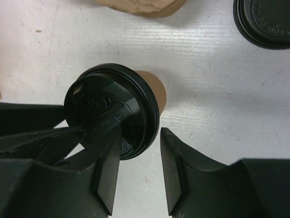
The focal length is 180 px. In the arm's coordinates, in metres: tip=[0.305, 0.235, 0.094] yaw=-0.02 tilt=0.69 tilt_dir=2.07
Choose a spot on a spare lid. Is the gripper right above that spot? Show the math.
Spare lid: pixel (265, 20)
Spot straight below the gripper: (140, 130)
Gap right in the picture ≈ 0.090 m
Gap up in the picture ≈ 0.091 m
Picture right, in the arm's axes = (cos(yaw), sin(yaw)) = (cos(-0.02), sin(-0.02)) = (1.000, -0.020)
Picture up, in the arm's axes = (-sin(yaw), cos(yaw)) = (0.020, 1.000)
Move = gap right × picture right + gap up × picture up = 0.090 × (1.000, -0.020) + 0.091 × (0.020, 1.000) = (0.092, 0.089) m
Goal = tip + move = (0.305, 0.235) + (0.092, 0.089) = (0.397, 0.324) m
Length of the move = √(0.092² + 0.089²) = 0.128 m
Lined up (within 0.02 m)? 0.128 ≥ 0.02, so no
